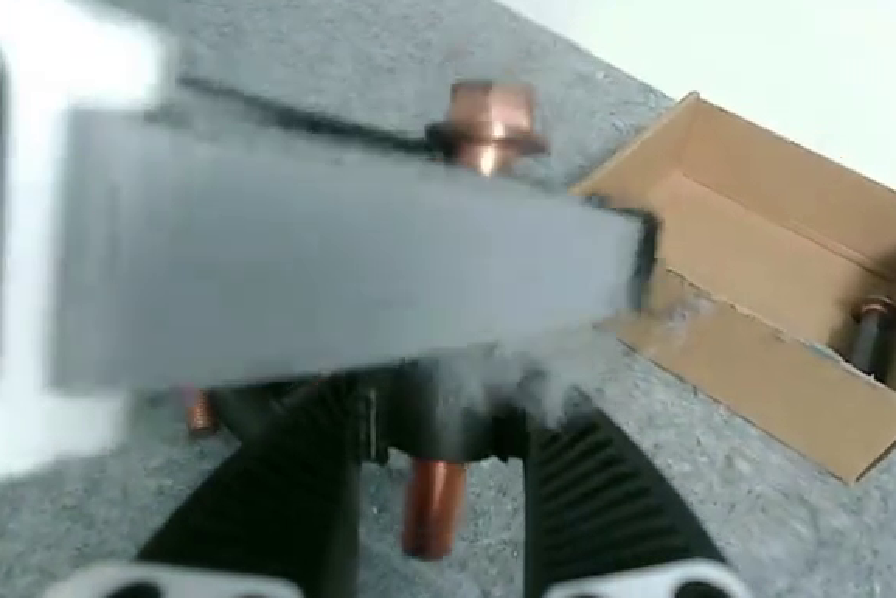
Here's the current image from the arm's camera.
### What's the biggest dimension of the copper bolt located at column 434, row 497?
1.5 cm

### depth of the copper bolt located at column 434, row 497
(1) 35.9 cm
(2) 11.1 cm
(3) 16.5 cm
(4) 24.3 cm
2

### What's the z-distance of the cardboard box located at column 775, row 236 from the camera?
(1) 37.9 cm
(2) 395.1 cm
(3) 180.9 cm
(4) 82.8 cm
1

